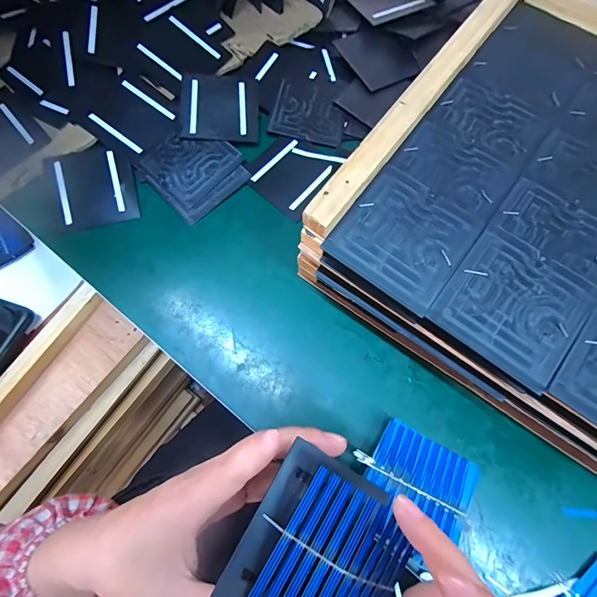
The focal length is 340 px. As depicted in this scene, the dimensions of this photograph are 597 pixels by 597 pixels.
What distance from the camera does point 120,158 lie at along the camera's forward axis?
33.2cm

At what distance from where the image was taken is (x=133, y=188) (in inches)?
12.90

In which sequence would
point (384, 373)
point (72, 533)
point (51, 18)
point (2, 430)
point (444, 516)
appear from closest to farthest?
point (72, 533)
point (444, 516)
point (384, 373)
point (2, 430)
point (51, 18)

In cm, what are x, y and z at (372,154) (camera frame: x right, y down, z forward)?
(4.9, -9.6, 22.5)

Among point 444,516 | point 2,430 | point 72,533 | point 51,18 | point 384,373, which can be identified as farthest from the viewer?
point 51,18

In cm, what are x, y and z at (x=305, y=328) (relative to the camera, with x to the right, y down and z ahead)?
(0.6, 2.6, 29.0)

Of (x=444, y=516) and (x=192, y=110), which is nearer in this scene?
(x=444, y=516)

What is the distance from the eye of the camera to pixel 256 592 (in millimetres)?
158

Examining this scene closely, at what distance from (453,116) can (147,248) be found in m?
0.28

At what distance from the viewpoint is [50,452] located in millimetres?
334

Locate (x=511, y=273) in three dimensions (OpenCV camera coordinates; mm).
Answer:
(136, -16, 215)

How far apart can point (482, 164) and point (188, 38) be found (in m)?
0.33

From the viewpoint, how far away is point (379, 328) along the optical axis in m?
0.29

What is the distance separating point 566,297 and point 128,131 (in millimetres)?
394

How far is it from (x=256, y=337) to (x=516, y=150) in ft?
0.79

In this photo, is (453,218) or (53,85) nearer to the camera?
(453,218)

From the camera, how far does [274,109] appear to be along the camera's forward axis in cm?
35.7

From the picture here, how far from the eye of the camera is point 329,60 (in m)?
0.39

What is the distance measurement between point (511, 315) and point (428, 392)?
9.8cm

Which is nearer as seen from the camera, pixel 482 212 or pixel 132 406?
pixel 482 212

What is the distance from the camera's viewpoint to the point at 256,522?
0.17m

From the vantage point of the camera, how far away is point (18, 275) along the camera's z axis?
39.1cm

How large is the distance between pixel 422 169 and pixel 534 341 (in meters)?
0.13
